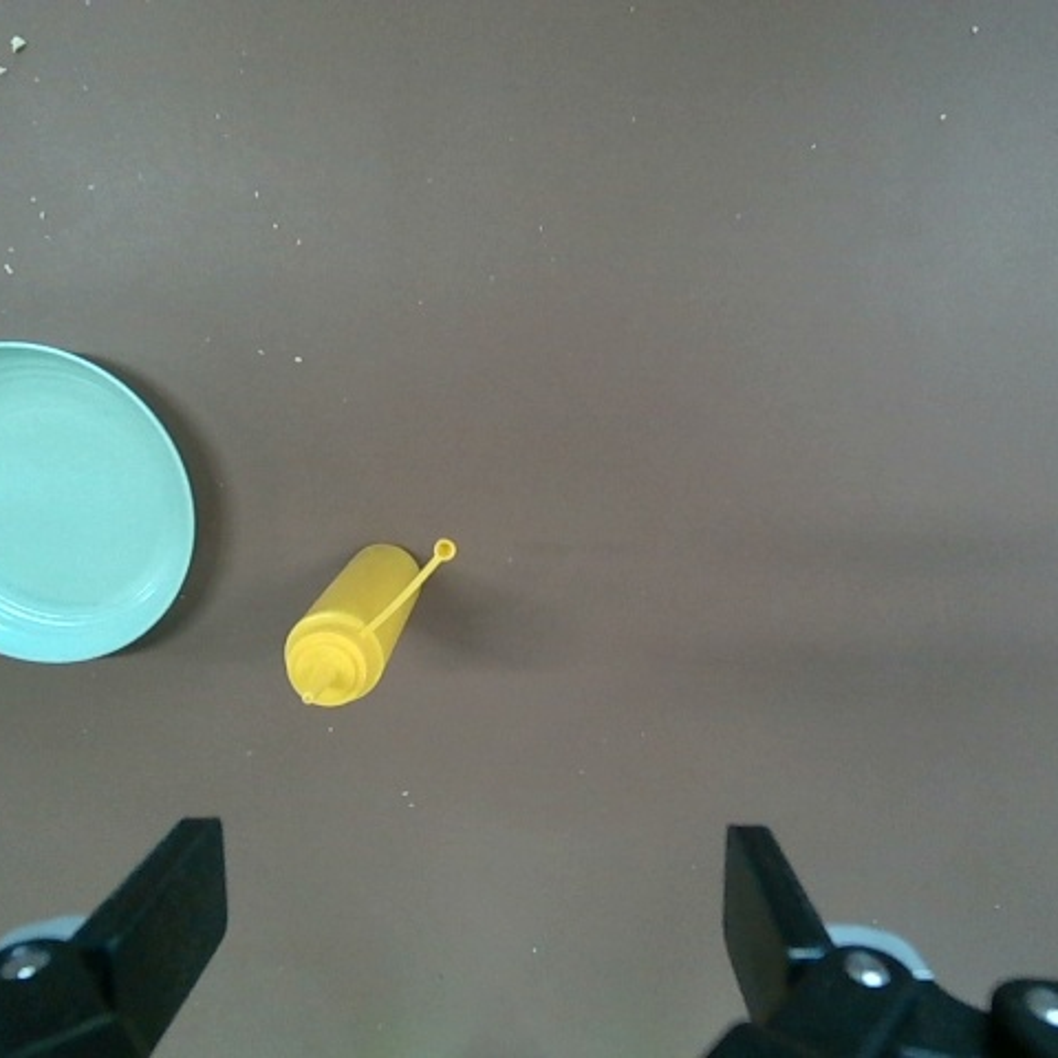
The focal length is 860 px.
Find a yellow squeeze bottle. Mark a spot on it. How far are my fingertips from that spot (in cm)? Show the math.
Where the fingertips would meet: pixel (482, 843), depth ≈ 16.4 cm
Yellow squeeze bottle: pixel (340, 649), depth ≈ 39.3 cm
Ahead = object depth - fingertip depth = 39.3 - 16.4 = 22.9 cm
Right of the fingertips ≈ -8.0 cm
Down from the fingertips ≈ -0.6 cm
Total distance = sqrt(ahead^2 + right^2 + down^2) = sqrt(22.9^2 + (-8.0)^2 + (-0.6)^2) = 24.3 cm
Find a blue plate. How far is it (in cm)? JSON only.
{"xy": [27, 483], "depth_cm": 53.0}
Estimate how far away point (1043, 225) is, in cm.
48.6
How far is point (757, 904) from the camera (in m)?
0.125
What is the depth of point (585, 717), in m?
0.561
